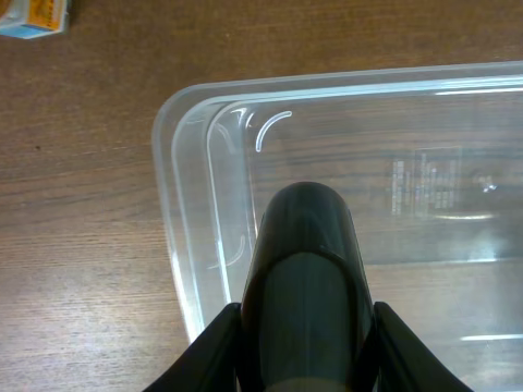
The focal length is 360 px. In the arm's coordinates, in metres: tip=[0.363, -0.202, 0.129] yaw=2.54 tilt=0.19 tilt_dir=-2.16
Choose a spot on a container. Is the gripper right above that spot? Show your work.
Container: at (486, 159)
Spot straight below the gripper: (308, 322)
Gap right in the picture ≈ 0.108 m
Gap up in the picture ≈ 0.024 m
Picture right, in the arm's axes = (cos(yaw), sin(yaw)) = (cos(2.54), sin(2.54)) = (-0.824, 0.566)
Picture up, in the arm's axes = (-sin(yaw), cos(yaw)) = (-0.566, -0.824)
Move = gap right * picture right + gap up * picture up = 0.108 * (-0.824, 0.566) + 0.024 * (-0.566, -0.824) = (-0.103, 0.041) m
Goal = tip + move = (0.363, -0.202) + (-0.103, 0.041) = (0.260, -0.161) m
Distance to move = sqrt((-0.103)^2 + 0.041^2) = 0.111 m
Lined up (within 0.02 m)? 0.111 >= 0.02, so no
